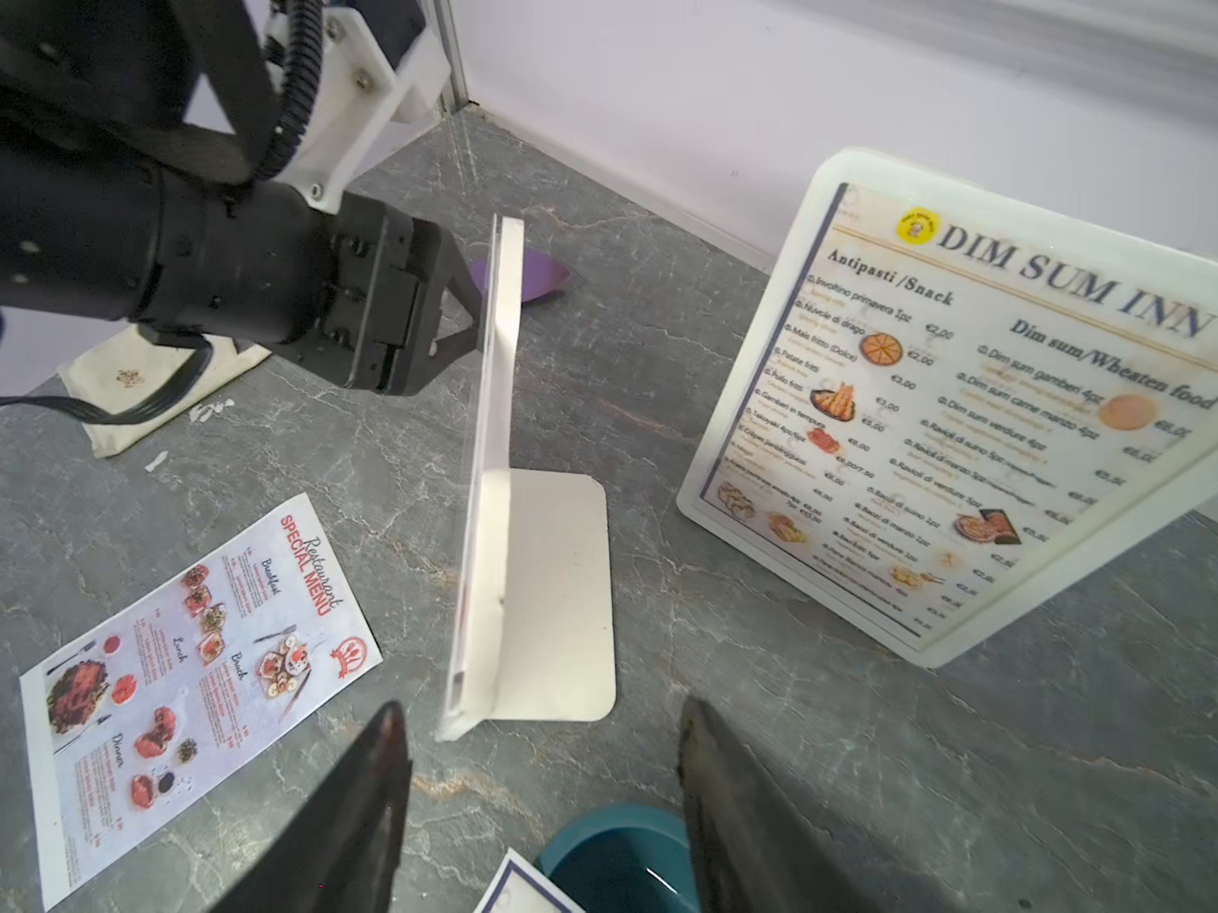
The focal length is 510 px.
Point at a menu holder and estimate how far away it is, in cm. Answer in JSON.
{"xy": [995, 391], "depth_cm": 20.5}
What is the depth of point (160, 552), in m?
0.377
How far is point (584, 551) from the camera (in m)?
0.343
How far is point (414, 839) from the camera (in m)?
0.280
